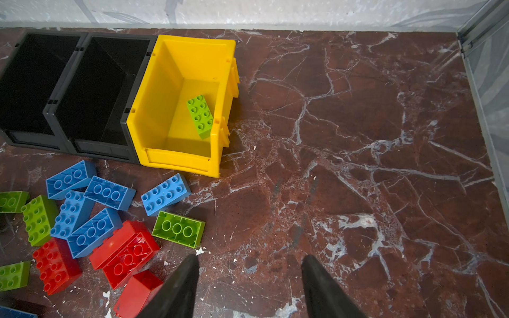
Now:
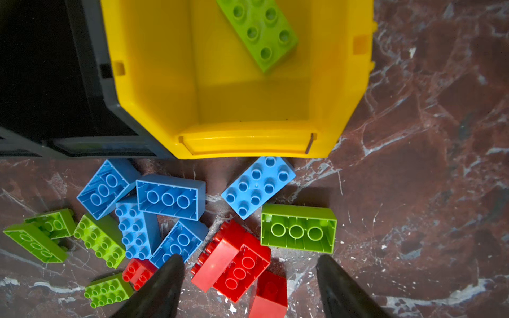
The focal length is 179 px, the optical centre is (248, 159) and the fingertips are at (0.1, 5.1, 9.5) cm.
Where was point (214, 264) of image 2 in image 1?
[113, 242]
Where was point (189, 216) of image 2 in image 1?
[114, 206]
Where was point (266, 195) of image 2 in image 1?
[167, 200]
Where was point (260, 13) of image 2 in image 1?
[202, 112]
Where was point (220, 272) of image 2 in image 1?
[114, 251]
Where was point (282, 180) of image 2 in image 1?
[178, 191]
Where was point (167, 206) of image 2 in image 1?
[104, 196]
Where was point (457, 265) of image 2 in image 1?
[278, 283]
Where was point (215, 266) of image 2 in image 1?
[113, 244]
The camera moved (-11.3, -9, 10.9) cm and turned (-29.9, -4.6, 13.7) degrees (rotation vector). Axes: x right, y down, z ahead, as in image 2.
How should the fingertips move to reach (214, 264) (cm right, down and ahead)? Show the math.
Same point in image 1: (113, 242)
Lens distortion: small
Corrected for the turn = (113, 242) rotated by (29.9, 4.6, -13.7) degrees = (158, 165)
Shift in y = 165 - 264 = -99 px
Pixels from centre = 165 - 159 = 6 px
Depth = (focal length × move down - pixels from centre × move ahead) / shift = (179 × (-9) - 6 × 10.9) / (-99) = (-1611 - 65.4) / (-99) = -1676.4 / (-99) = 16.9 cm
Right of the camera ≈ -3.2 cm
Down from the camera ≈ 9.2 cm
From the fingertips = (right, down, depth) - fingertips = (-3.2, 9.2, 16.9) - (0.1, 5.1, 9.5) = (-3.3, 4.1, 7.4) cm
If I closed now, would that point be between the fingertips? no
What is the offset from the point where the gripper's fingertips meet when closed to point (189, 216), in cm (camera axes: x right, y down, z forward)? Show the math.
Same point in image 1: (114, 206)
Lens distortion: small
Corrected for the turn = (114, 206) rotated by (29.9, 4.6, -13.7) degrees = (142, 138)
Shift in y = 138 - 216 = -78 px
Pixels from centre = 138 - 159 = -21 px
Depth = (focal length × move down - pixels from centre × move ahead) / shift = (179 × (-9) - (-21) × 10.9) / (-78) = (-1611 - (-228.9)) / (-78) = -1382.1 / (-78) = 17.7 cm
Right of the camera ≈ -5.8 cm
Down from the camera ≈ 5.3 cm
From the fingertips = (right, down, depth) - fingertips = (-5.8, 5.3, 17.7) - (0.1, 5.1, 9.5) = (-5.9, 0.2, 8.2) cm
If I closed now, would that point be between the fingertips? no
